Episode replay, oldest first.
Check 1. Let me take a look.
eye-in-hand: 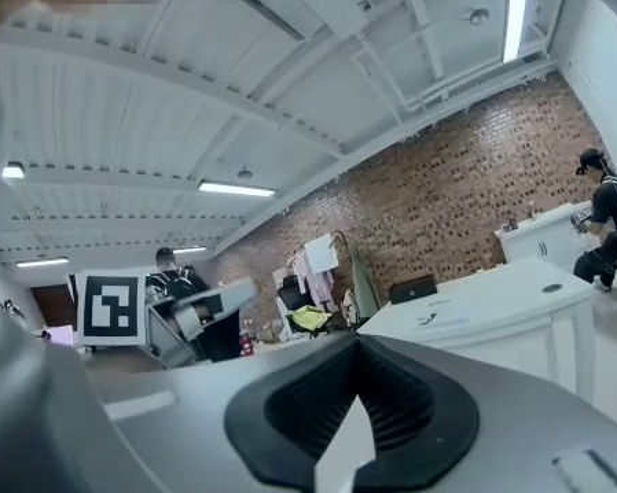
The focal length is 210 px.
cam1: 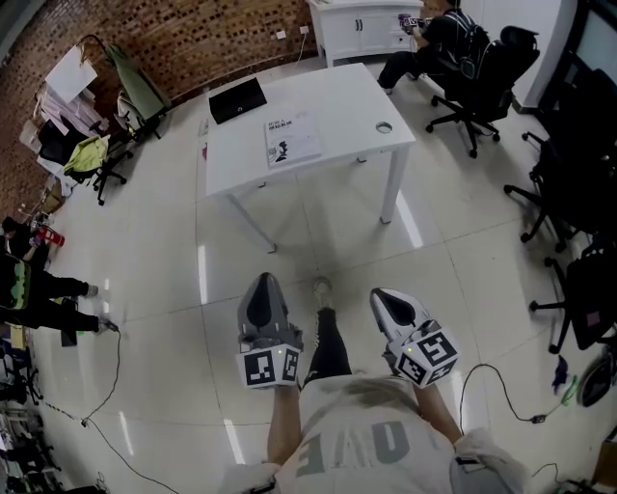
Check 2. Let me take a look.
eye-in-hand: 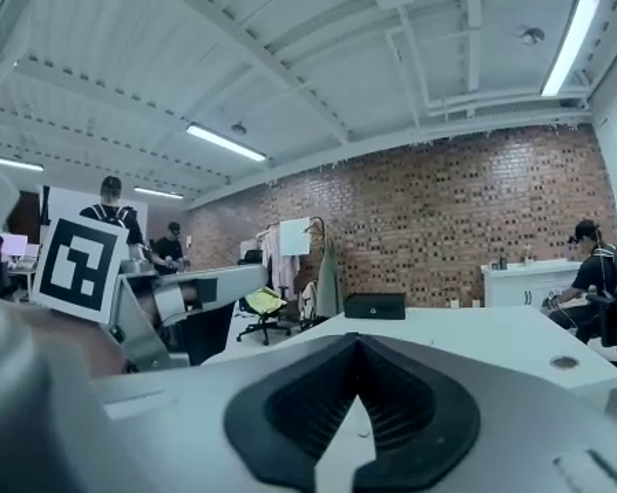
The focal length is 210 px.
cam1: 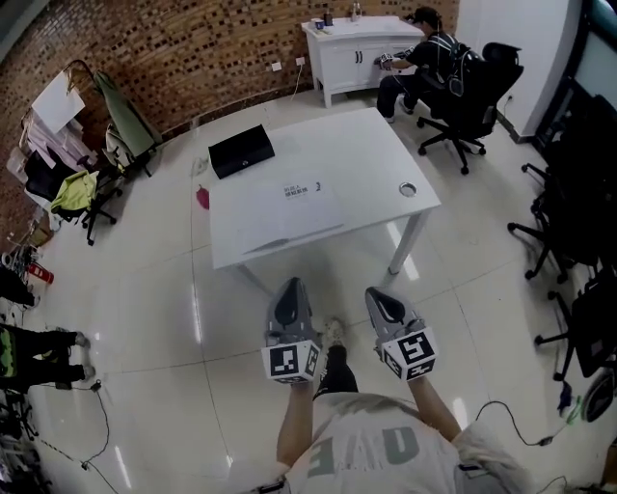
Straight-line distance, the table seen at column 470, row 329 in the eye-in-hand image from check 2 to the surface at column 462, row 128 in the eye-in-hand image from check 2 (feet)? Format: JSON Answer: {"answer_ft": 8}
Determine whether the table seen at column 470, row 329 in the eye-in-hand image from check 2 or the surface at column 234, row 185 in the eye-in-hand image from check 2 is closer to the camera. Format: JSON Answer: {"answer": "table seen at column 470, row 329 in the eye-in-hand image from check 2"}
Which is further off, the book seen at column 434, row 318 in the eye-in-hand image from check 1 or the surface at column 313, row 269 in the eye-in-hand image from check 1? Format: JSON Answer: {"answer": "surface at column 313, row 269 in the eye-in-hand image from check 1"}
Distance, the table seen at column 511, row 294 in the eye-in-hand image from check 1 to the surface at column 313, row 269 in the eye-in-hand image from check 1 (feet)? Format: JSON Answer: {"answer_ft": 9}
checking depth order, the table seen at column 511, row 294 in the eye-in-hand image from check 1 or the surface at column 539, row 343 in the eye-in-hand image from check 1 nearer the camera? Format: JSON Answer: {"answer": "surface at column 539, row 343 in the eye-in-hand image from check 1"}
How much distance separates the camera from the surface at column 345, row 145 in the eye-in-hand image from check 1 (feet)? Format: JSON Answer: {"answer_ft": 10}
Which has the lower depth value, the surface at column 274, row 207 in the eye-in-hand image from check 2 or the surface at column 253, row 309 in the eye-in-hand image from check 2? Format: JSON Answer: {"answer": "surface at column 253, row 309 in the eye-in-hand image from check 2"}
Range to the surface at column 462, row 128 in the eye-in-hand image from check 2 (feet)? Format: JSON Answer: {"answer_ft": 6}
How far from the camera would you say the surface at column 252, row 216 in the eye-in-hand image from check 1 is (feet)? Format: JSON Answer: {"answer_ft": 16}
